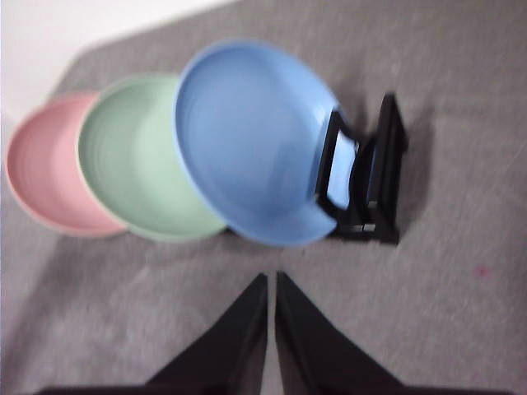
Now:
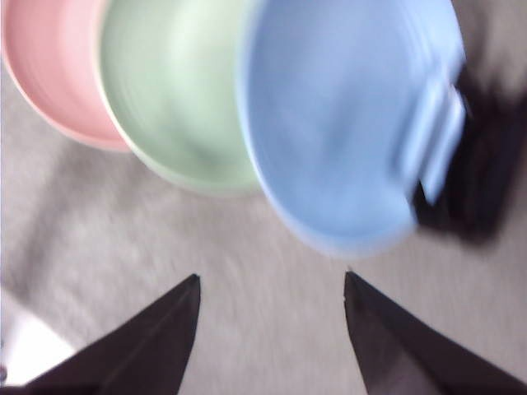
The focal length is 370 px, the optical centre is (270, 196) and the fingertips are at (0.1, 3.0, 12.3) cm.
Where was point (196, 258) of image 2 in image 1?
[165, 320]
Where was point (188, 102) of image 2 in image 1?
[153, 186]
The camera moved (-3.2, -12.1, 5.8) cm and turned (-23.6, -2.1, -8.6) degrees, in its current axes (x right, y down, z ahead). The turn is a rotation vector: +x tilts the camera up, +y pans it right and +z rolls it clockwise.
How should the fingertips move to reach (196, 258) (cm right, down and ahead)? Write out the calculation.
In image 1: (165, 320)
Lens distortion: small
Without the rotation = (165, 320) rotated by (23.6, 2.1, 8.6) degrees = (178, 148)
Parallax in y = 148 - 258 = -110 px
Pixels from centre = 148 - 196 = -48 px
Depth = (focal length × move down - pixels from centre × move ahead) / parallax = (370 × (-12.1) - (-48) × 5.8) / (-110) = (-4477 - (-278.4)) / (-110) = -4198.6 / (-110) = 38.2 cm
Right of the camera = (x - centre x) × depth / focal length = (196 - 270) × 38.2 / 370 = -7.6 cm
Down from the camera = (y - centre y) × depth / focal length = (258 - 196) × 38.2 / 370 = 6.4 cm
From the fingertips = (right, down, depth) - fingertips = (-7.6, 6.4, 38.2) - (0.1, 3.0, 12.3) = (-7.7, 3.4, 25.9) cm
Between the fingers? no
